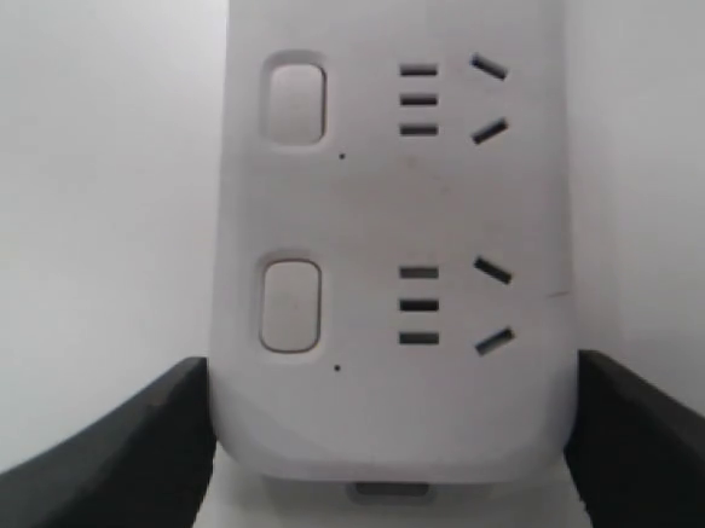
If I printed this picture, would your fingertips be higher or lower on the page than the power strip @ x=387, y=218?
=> lower
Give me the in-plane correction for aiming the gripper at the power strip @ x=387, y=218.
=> left 0.1 cm and up 4.0 cm
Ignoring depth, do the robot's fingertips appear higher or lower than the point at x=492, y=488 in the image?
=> higher
